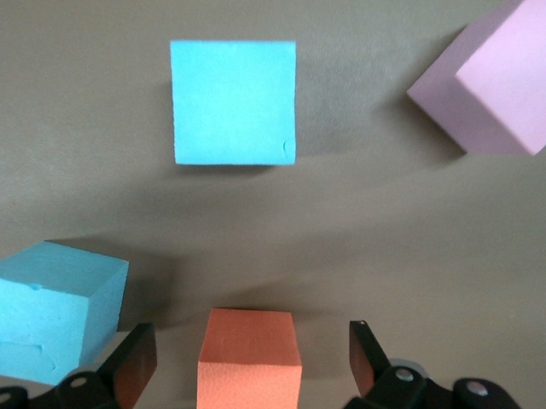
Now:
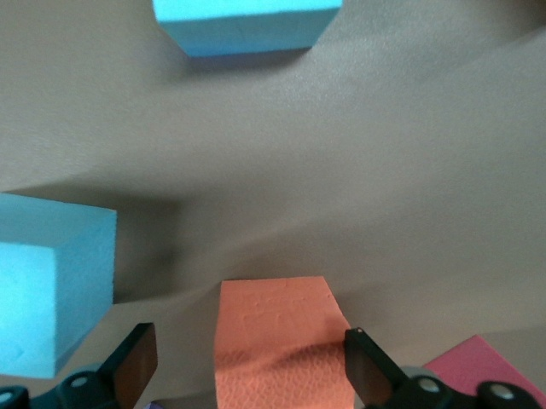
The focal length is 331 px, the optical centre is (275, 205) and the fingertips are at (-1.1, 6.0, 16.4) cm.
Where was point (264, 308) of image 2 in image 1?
[239, 334]
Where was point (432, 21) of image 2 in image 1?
[373, 147]
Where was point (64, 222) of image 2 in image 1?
[93, 273]
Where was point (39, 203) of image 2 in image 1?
[73, 253]
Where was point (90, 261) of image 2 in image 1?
[108, 302]
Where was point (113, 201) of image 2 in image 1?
[127, 253]
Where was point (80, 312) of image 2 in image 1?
[96, 339]
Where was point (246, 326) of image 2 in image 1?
[224, 347]
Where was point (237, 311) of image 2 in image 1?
[219, 334]
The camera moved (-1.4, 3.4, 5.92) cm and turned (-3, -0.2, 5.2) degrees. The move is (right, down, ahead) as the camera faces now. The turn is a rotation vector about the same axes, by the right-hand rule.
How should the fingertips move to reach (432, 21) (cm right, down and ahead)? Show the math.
In image 1: (373, 147)
Lens distortion: small
Without the rotation = (373, 147) rotated by (3, 0.2, -5.2) degrees = (369, 120)
Shift in y = 120 - 21 = 99 px
Pixels from centre = 120 - 205 = -85 px
Depth = (focal length * move down - pixels from centre * move ahead) / shift = (331 * 3.4 - (-85) * 5.92) / 99 = (1125.4 - (-503.2)) / 99 = 1628.6 / 99 = 16.5 cm
Right of the camera = (x - centre x) * depth / focal length = (432 - 275) * 16.5 / 331 = 7.8 cm
Down from the camera = (y - centre y) * depth / focal length = (21 - 205) * 16.5 / 331 = -9.2 cm
From the fingertips = (right, down, depth) - fingertips = (7.8, -9.2, 16.5) - (-1.1, 6.0, 16.4) = (8.9, -15.2, 0.1) cm
Between the fingers? no
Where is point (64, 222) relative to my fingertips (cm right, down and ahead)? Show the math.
In image 1: (93, 273)
Lens distortion: small
Without the rotation = (93, 273) rotated by (3, 0.2, -5.2) degrees = (102, 271)
Shift in y = 271 - 222 = 49 px
Pixels from centre = 271 - 205 = 66 px
Depth = (focal length * move down - pixels from centre * move ahead) / shift = (331 * 3.4 - 66 * 5.92) / 49 = (1125.4 - 390.72) / 49 = 734.68 / 49 = 15.0 cm
Right of the camera = (x - centre x) * depth / focal length = (64 - 275) * 15.0 / 331 = -9.6 cm
Down from the camera = (y - centre y) * depth / focal length = (222 - 205) * 15.0 / 331 = 0.8 cm
From the fingertips = (right, down, depth) - fingertips = (-9.6, 0.8, 15.0) - (-1.1, 6.0, 16.4) = (-8.5, -5.2, -1.4) cm
Between the fingers? no
